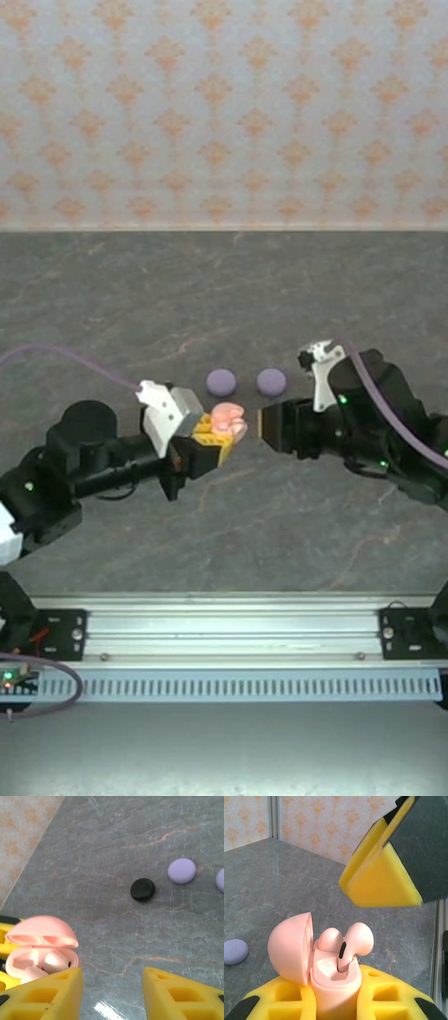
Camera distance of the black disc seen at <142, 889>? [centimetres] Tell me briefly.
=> It's roughly 35.2cm from the lens.
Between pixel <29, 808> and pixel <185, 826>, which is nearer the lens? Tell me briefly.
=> It's pixel <185, 826>.
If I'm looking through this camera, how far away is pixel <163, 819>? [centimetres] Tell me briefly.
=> 41.4cm.
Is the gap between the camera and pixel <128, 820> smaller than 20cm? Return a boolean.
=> False
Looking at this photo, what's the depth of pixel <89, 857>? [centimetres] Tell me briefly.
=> The depth is 48.7cm.
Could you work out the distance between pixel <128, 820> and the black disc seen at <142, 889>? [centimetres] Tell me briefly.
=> That's roughly 21.9cm.
